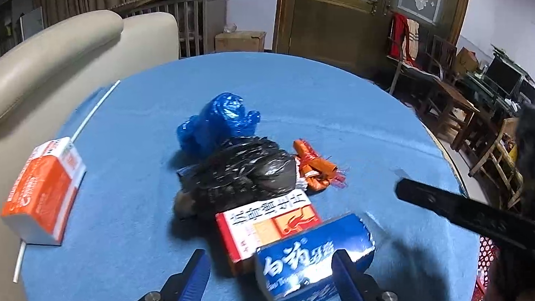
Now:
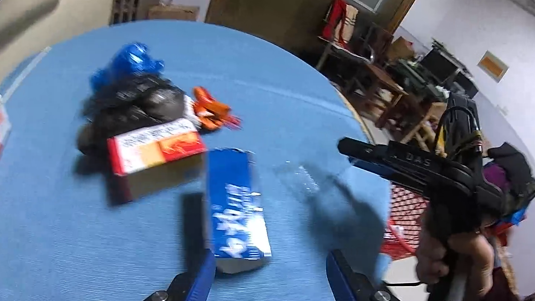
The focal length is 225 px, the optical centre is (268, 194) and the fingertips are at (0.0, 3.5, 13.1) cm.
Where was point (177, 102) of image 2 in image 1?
[289, 173]
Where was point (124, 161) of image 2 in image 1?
[238, 244]
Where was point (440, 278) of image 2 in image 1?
out of view
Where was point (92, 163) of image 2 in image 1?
[189, 227]
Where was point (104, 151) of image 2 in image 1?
[210, 224]
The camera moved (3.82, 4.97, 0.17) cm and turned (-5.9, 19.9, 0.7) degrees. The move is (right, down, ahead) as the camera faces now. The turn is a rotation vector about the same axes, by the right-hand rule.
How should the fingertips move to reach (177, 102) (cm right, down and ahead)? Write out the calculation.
Match in image 1: (289, 173)
Lens distortion: too large to triangulate
Depth by eye ≈ 19.6 cm
Right of the camera ≈ -9.1 cm
Down from the camera ≈ -9.1 cm
Offset = (right, down, depth) − fingertips = (-9.1, -9.1, 19.6) − (0.0, 3.5, 13.1) = (-9.1, -12.6, 6.5) cm
Between the fingers? no
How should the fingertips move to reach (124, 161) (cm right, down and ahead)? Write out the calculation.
Match in image 1: (238, 244)
Lens distortion: too large to triangulate
Depth by eye ≈ 15.8 cm
Right of the camera ≈ -12.0 cm
Down from the camera ≈ -2.7 cm
Offset = (right, down, depth) − fingertips = (-12.0, -2.7, 15.8) − (0.0, 3.5, 13.1) = (-12.0, -6.2, 2.7) cm
Between the fingers? no
